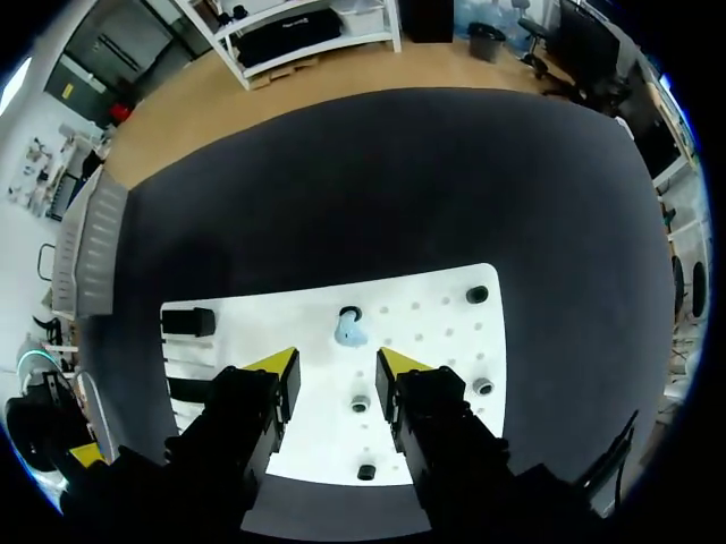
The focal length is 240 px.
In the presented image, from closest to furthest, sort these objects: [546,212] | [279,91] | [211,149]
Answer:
[546,212] → [211,149] → [279,91]

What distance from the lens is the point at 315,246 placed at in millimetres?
172

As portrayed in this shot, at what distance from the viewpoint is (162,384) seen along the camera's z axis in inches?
7.17

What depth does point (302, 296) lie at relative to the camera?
0.16 meters

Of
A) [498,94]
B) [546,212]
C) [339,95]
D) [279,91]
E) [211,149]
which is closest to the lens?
[546,212]

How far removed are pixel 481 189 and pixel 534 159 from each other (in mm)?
74

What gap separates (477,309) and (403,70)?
5.249 ft

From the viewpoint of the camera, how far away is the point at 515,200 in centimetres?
14.7

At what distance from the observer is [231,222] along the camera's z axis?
0.20 m

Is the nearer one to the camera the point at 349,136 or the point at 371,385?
the point at 371,385

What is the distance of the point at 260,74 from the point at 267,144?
1.84m

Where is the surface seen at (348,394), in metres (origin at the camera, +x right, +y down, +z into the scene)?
(0.001, 0.086, 0.143)

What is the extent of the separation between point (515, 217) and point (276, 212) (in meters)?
0.19

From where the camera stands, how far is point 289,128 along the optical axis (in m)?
0.20

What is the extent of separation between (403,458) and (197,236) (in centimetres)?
26.0

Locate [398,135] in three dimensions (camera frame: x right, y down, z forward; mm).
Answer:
(43, -108, 177)

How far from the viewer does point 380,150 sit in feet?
0.58

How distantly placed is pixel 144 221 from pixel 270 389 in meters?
0.31

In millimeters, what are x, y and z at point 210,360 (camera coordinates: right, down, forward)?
(-116, 82, 168)

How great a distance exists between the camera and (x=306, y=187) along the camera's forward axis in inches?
7.27

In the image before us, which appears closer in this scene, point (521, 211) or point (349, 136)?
point (521, 211)

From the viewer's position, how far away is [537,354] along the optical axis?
12.3 centimetres
